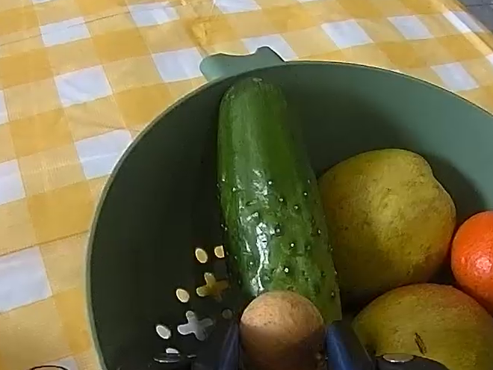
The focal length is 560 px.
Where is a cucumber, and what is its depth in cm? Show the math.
Pixel: (276, 227)
Edges: (221, 212), (318, 194)
Span in the image = √((318 − 221)² + (212 − 194)²) = 99 px
True span ≈ 3.5 cm
Distance from the camera = focal length × true span ÷ span in the image = 560 × 3.5 ÷ 99 = 19.8 cm
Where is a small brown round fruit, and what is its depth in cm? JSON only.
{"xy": [279, 325], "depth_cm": 14.8}
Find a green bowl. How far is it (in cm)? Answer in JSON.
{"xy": [155, 234], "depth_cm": 19.9}
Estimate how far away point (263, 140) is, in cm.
19.6
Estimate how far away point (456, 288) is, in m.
0.225
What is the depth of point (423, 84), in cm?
23.9
